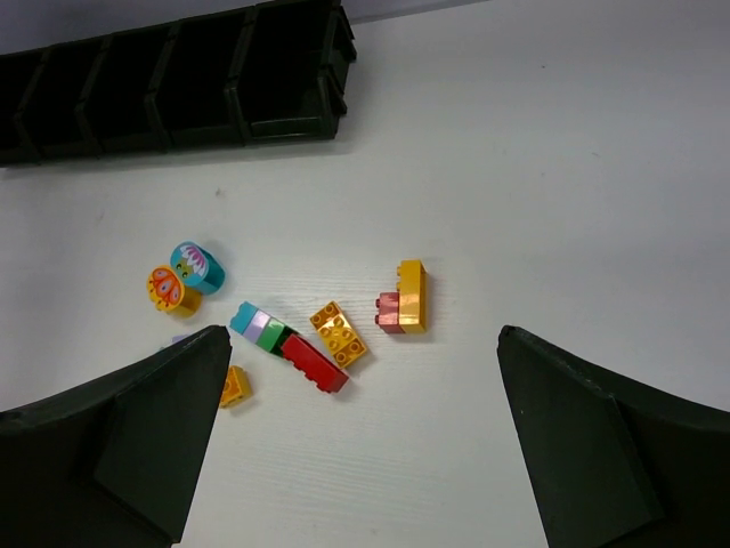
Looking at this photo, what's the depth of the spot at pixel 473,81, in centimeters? 51.6
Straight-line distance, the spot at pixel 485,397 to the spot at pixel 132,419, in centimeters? 34.5
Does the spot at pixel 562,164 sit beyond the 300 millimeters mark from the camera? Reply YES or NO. YES.
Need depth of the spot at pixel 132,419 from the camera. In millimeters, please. 90
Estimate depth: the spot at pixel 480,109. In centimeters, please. 50.0
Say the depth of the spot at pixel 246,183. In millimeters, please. 564
